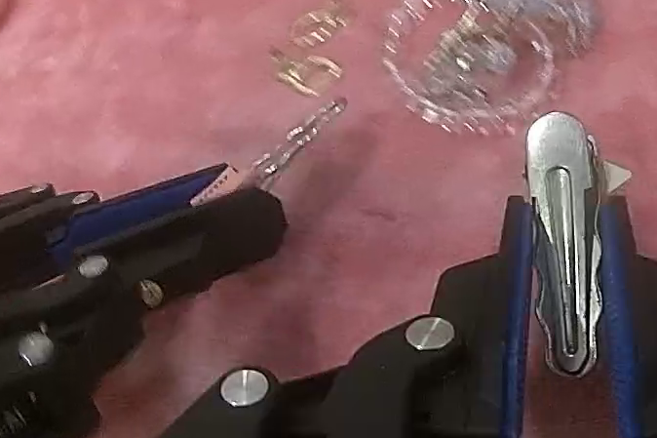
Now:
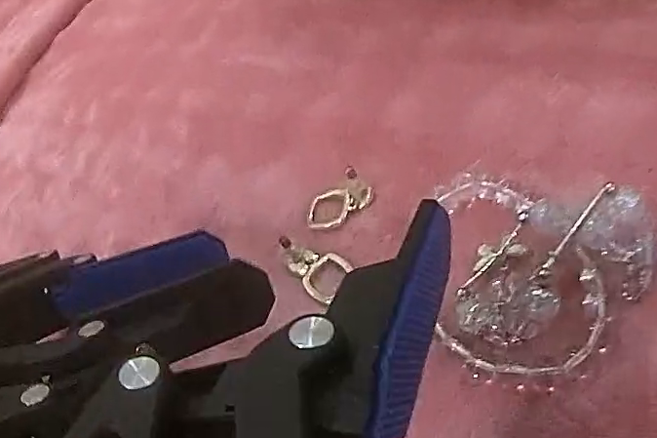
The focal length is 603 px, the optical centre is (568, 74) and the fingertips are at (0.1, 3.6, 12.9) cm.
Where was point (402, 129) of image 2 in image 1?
out of view
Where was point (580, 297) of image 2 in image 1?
[531, 56]
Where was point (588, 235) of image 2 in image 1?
[535, 5]
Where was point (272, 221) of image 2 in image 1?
[263, 45]
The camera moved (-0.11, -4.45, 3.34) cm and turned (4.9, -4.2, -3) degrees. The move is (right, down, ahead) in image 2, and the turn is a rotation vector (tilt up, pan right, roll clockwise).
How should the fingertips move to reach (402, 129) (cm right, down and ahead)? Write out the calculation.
In image 1: out of view, so can't triangulate
Depth: about 19.2 cm
Right of the camera: about -5.5 cm
Down from the camera: about 1.8 cm
Offset = (right, down, depth) - fingertips = (-5.5, 1.8, 19.2) - (0.1, 3.6, 12.9) = (-5.6, -1.8, 6.3) cm
Is that point where the fingertips would close? no
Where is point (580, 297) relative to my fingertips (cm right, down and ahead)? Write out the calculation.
In image 1: (531, 56)
Lens distortion: small
Without the rotation = (531, 56) rotated by (-4.9, 4.2, 3) degrees = (575, 107)
Parallax in y = 107 - 297 = -190 px
Pixels from centre = 107 - 74 = 33 px
Depth = (focal length * move down - pixels from centre * move ahead) / parallax = (603 * (-4.45) - 33 * 3.34) / (-190) = (-2683.35 - 110.22) / (-190) = -2793.57 / (-190) = 14.7 cm
Right of the camera: about 0.3 cm
Down from the camera: about 5.7 cm
Offset = (right, down, depth) - fingertips = (0.3, 5.7, 14.7) - (0.1, 3.6, 12.9) = (0.2, 2.1, 1.8) cm
Is that point where the fingertips would close? no
